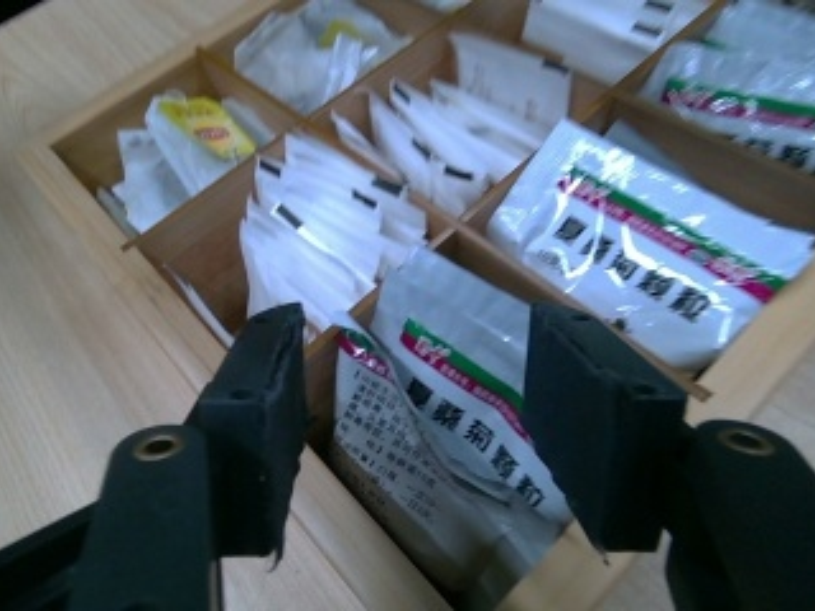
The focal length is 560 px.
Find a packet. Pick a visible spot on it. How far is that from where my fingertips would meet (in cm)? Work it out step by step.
Where the fingertips would meet: at (412, 337), depth ≈ 11.2 cm
Packet: at (673, 263), depth ≈ 13.3 cm
Ahead = object depth - fingertip depth = 13.3 - 11.2 = 2.1 cm
Right of the fingertips ≈ 6.5 cm
Down from the fingertips ≈ -1.7 cm
Straight-line distance = √(ahead² + right² + down²) = √(2.1² + 6.5² + (-1.7)²) = 7.0 cm
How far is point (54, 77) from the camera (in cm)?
36.1
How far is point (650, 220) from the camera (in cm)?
13.9
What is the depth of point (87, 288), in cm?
25.8
